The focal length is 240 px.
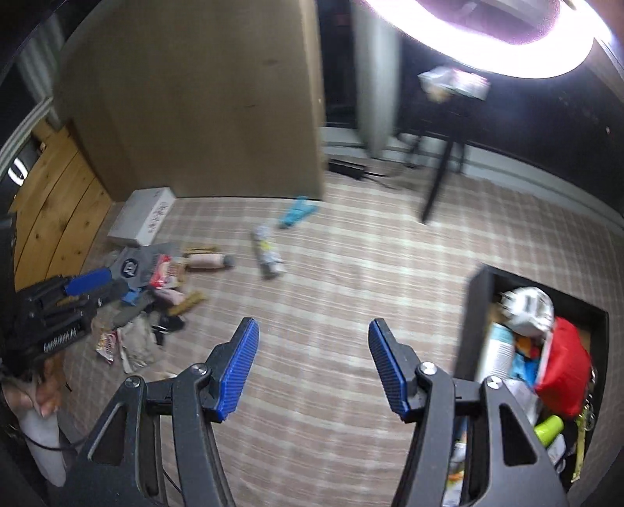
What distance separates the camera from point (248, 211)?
0.351 meters

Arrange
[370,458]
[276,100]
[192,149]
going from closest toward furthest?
[370,458] → [276,100] → [192,149]

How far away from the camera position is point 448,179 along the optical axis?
0.333m

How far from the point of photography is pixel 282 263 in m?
0.301

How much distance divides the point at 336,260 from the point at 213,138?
238 mm

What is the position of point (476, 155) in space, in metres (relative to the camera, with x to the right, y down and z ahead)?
(0.299, -0.191, 0.332)

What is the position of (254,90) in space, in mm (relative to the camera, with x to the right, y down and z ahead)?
(-67, -197, 224)

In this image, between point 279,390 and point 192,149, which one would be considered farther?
point 192,149

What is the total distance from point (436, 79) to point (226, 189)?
0.340m

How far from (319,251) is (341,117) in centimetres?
25.0

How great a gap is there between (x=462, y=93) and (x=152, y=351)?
49.7cm

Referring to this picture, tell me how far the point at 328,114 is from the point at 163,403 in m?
0.442

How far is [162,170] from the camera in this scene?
34.1 cm

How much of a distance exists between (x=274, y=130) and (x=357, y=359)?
0.935 ft

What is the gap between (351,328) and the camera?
256 millimetres

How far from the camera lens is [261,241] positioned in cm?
31.0

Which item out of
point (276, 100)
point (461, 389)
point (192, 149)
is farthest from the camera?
point (192, 149)

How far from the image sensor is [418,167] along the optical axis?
0.351m

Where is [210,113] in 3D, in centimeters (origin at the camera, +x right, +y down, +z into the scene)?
(-13.5, -19.2, 25.2)

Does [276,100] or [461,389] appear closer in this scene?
[461,389]

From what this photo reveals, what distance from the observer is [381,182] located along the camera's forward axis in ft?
1.127

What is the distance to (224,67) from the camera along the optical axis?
0.199 meters
